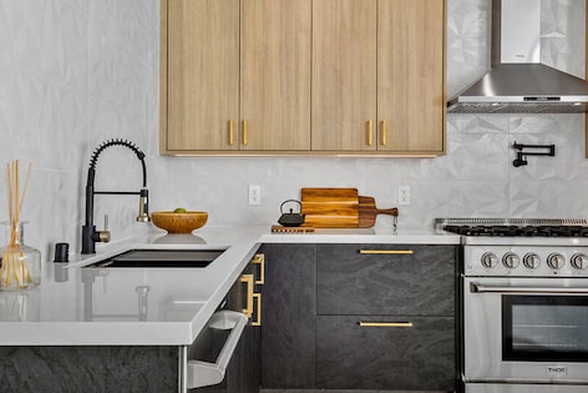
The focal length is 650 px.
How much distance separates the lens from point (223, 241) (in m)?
2.68

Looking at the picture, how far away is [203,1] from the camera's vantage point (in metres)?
3.53

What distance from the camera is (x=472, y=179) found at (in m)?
3.72

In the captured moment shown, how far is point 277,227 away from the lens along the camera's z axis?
3290mm

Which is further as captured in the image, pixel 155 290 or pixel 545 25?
pixel 545 25

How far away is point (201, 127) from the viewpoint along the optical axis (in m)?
3.51

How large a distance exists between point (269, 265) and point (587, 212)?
1.92 meters

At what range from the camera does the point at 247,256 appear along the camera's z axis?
218 centimetres

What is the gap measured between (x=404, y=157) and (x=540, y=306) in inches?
45.5

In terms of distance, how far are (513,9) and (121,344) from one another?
3.14 meters

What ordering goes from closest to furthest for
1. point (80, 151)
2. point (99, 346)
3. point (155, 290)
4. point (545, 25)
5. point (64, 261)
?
1. point (99, 346)
2. point (155, 290)
3. point (64, 261)
4. point (80, 151)
5. point (545, 25)

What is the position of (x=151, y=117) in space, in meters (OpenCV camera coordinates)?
(-0.74, -0.41, 3.40)

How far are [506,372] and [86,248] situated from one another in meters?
1.99

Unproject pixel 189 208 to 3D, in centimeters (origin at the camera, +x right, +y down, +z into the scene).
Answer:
(-61, 7, 379)

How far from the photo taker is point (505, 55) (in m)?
3.53

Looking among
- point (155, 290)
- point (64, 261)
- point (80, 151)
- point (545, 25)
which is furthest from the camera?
point (545, 25)

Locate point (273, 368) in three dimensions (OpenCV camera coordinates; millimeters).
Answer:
(-99, 828, 3100)

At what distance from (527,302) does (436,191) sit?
3.08 ft

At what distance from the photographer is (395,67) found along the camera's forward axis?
347 cm

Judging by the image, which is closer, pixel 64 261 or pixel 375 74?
pixel 64 261

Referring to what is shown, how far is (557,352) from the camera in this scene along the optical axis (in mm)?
2994

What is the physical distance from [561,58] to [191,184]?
2.25 metres

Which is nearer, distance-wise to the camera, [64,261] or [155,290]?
[155,290]
